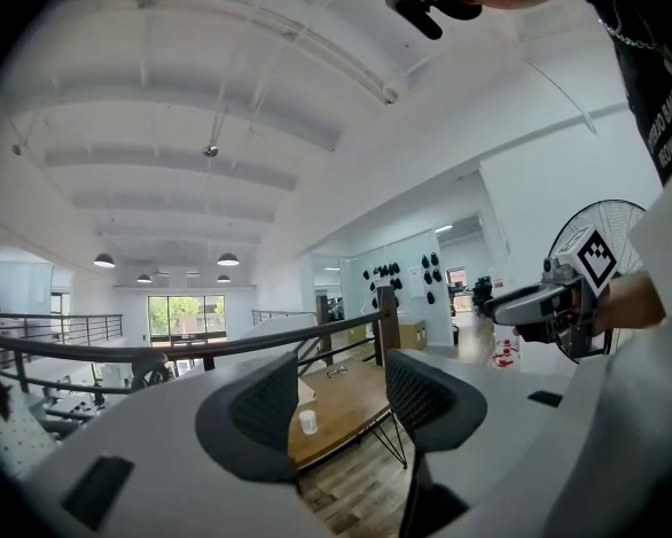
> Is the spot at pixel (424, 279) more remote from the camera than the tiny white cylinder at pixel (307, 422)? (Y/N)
Y
